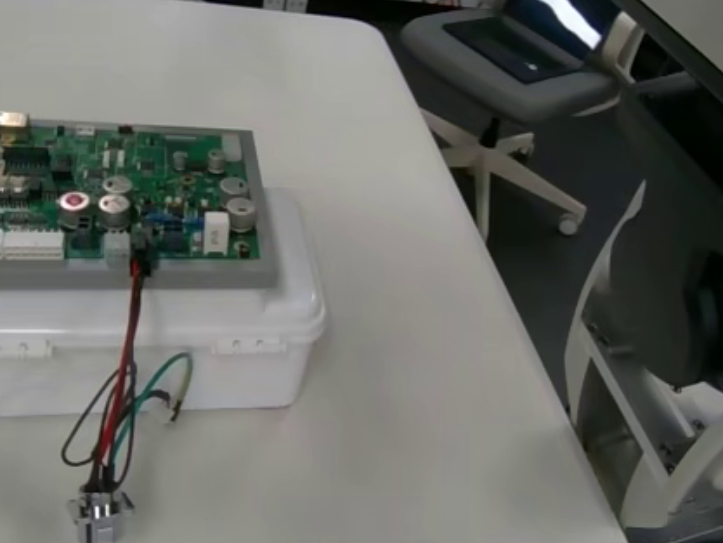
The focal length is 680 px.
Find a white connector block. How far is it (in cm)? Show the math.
Pixel: (14, 245)
Endpoints: (4, 245), (63, 245)
Size in pixels = 63 − 4 = 59 px
True size ≈ 3.2 cm
Distance from the camera = focal length × true size / size in pixels = 680 × 3.2 / 59 = 36.9 cm
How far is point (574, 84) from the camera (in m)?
1.707
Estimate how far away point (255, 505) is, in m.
0.462
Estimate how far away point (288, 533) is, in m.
0.452
